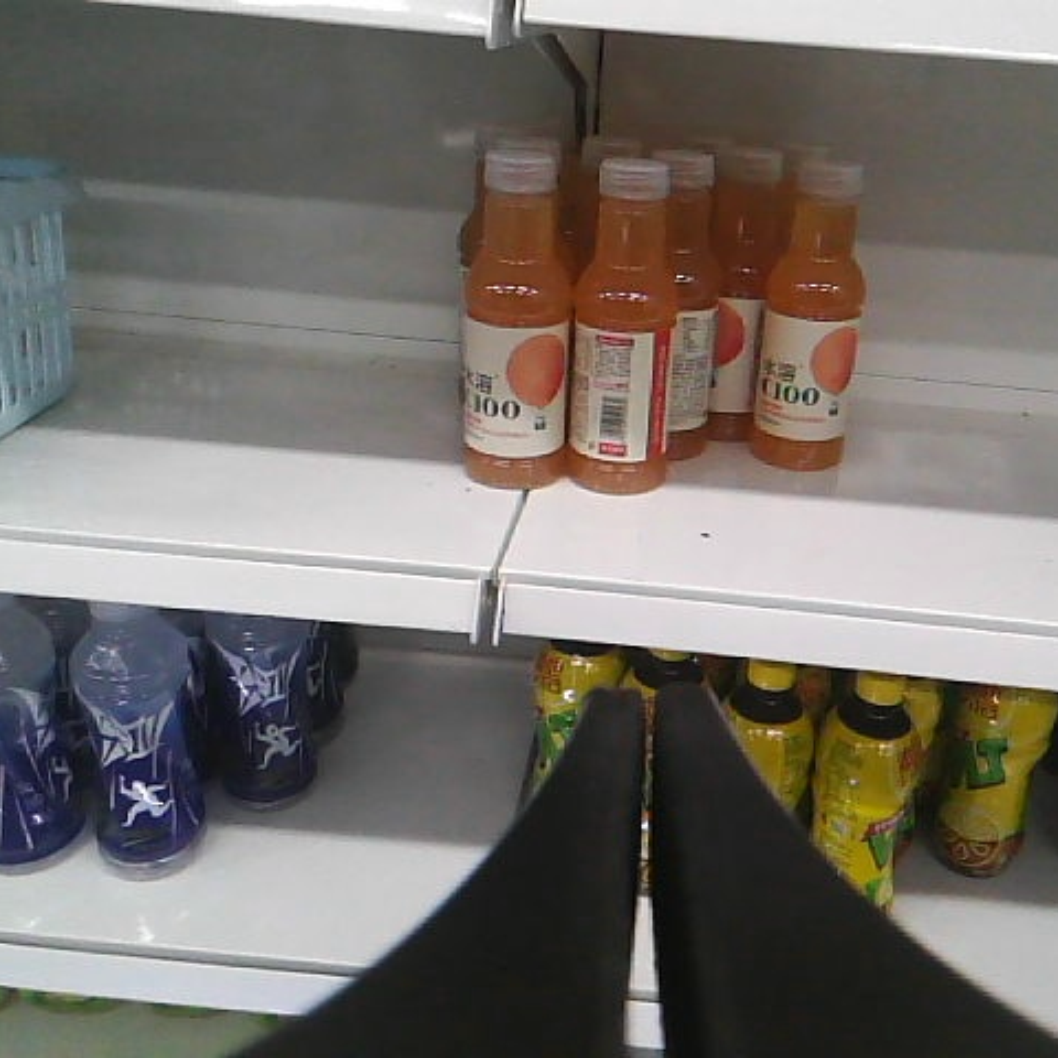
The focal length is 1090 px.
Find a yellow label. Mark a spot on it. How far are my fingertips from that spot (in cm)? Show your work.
Where the fingertips would meet: pixel (642, 767), depth ≈ 12.0 cm
Yellow label: pixel (865, 776), depth ≈ 69.2 cm
Forward = object depth - fingertip depth = 69.2 - 12.0 = 57.2 cm
Right of the fingertips ≈ 14.1 cm
Down from the fingertips ≈ 14.8 cm
Distance = √(forward² + right² + down²) = √(57.2² + 14.1² + 14.8²) = 60.7 cm
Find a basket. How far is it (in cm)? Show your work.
Pixel: (9, 358)
Edge pixels: (9, 159), (9, 430)
Span in the image = 430 - 159 = 271 px
Real span ≈ 18.5 cm
Depth = focal length × real span / span in the image = 1090 × 18.5 / 271 = 74.4 cm
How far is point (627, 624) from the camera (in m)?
0.58
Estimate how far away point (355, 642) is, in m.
1.00
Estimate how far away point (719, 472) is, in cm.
72.6
